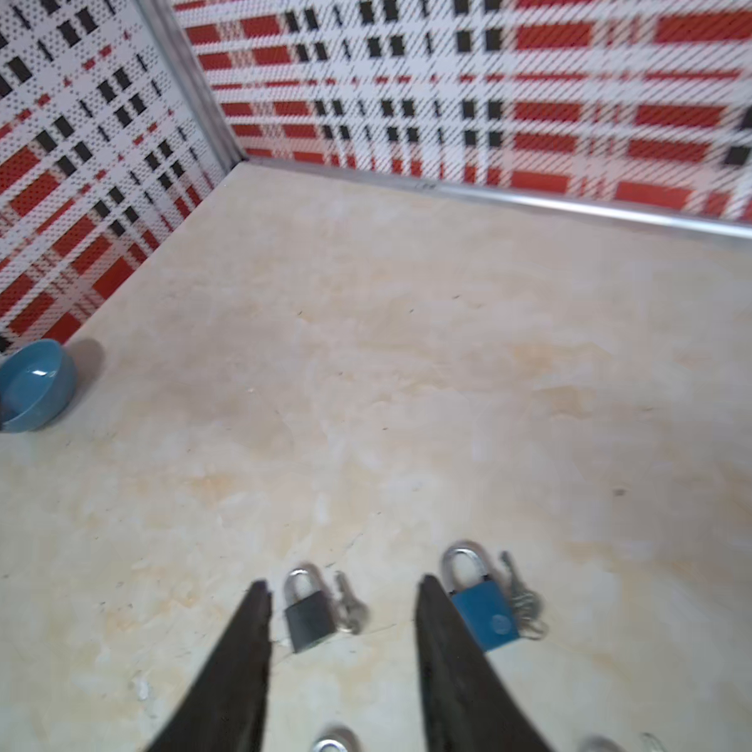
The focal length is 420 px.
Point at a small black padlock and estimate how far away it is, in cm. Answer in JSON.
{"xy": [308, 615], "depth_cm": 30.6}
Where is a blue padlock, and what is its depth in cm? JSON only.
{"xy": [484, 606], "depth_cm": 27.5}
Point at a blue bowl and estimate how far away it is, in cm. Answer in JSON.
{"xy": [32, 380], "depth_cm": 54.1}
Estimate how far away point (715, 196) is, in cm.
41.0
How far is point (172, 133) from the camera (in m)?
0.686
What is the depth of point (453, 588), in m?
0.295
